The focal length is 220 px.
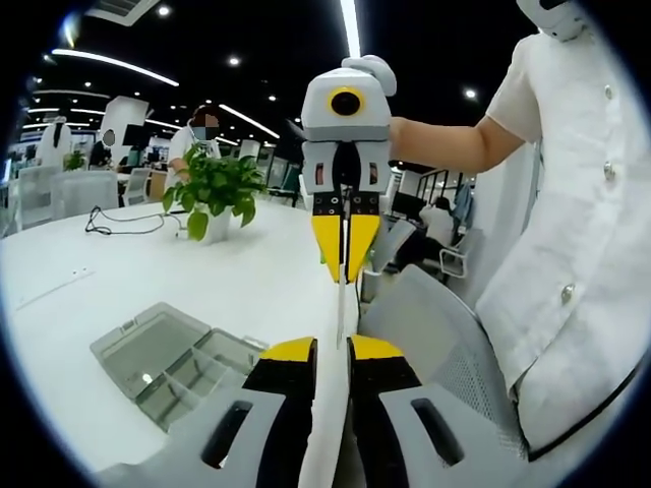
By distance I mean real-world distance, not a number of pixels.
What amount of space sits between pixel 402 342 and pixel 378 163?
24.0 centimetres

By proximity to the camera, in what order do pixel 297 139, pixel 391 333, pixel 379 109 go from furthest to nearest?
pixel 297 139
pixel 391 333
pixel 379 109

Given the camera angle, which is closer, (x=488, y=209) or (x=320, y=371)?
(x=320, y=371)

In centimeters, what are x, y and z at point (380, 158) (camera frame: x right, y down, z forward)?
(4.4, -7.3, 17.1)

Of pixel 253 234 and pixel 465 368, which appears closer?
pixel 465 368

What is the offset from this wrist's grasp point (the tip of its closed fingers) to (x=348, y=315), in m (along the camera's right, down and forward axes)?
(0.035, 0.094, 0.315)

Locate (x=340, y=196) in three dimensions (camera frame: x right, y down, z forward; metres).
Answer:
(0.008, -0.035, 0.159)

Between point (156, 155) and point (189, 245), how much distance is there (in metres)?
5.363

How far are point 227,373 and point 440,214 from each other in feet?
8.515

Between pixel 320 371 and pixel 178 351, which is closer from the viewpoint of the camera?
pixel 178 351

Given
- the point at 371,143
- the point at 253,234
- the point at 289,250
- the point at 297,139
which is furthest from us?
the point at 297,139

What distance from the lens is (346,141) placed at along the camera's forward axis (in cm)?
17.9

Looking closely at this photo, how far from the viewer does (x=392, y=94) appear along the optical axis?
0.156 meters

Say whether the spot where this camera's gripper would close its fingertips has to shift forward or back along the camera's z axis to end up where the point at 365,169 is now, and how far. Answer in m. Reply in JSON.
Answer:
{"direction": "forward", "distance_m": 0.052}

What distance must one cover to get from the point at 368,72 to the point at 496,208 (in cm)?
227.3

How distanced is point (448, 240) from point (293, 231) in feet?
6.591

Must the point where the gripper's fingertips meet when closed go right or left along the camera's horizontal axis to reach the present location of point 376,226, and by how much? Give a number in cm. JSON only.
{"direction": "right", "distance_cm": 2.8}

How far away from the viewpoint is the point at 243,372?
22.5 centimetres

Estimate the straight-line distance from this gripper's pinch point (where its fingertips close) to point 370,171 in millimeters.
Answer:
131

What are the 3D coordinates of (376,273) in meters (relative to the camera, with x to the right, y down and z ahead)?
(0.274, 0.182, 1.227)

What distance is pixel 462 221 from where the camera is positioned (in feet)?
7.777

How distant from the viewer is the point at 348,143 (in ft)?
0.595

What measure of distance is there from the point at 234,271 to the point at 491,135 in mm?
625

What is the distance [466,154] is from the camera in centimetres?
27.7

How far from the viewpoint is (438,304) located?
0.265 metres

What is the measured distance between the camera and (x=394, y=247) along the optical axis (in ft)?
4.283

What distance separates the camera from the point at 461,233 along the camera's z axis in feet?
7.825
